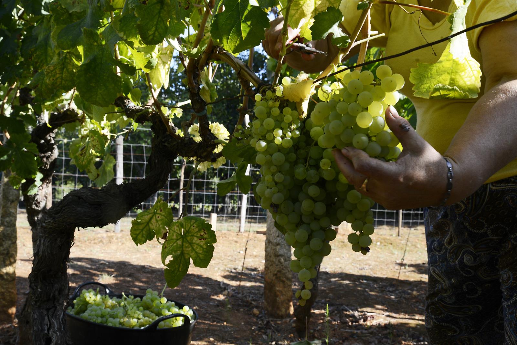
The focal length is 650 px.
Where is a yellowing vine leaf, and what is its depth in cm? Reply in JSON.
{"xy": [187, 247], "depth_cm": 120.6}
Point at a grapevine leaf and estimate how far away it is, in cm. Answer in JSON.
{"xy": [97, 73], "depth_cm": 105.5}
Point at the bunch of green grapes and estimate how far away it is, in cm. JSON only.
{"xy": [314, 164], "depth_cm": 90.8}
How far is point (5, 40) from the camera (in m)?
1.487
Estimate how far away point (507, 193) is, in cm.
112.5
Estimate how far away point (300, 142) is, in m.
0.945
